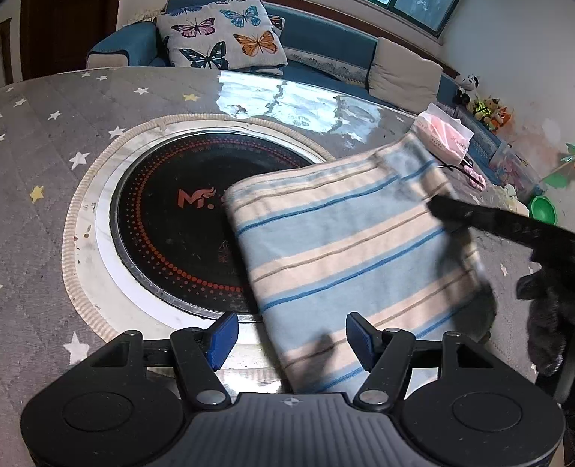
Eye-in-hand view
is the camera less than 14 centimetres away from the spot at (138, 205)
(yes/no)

no

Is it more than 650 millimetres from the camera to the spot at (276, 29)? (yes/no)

yes

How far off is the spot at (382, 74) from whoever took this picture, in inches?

62.9 inches

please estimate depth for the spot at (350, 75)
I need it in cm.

166.7 centimetres

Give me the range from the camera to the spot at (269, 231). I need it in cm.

20.5 centimetres

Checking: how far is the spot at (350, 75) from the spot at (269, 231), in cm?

188.3 centimetres

